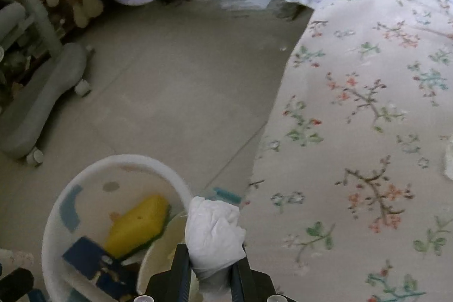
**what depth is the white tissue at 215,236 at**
About 10.5 centimetres.

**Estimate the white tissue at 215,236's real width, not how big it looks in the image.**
About 2.5 centimetres.

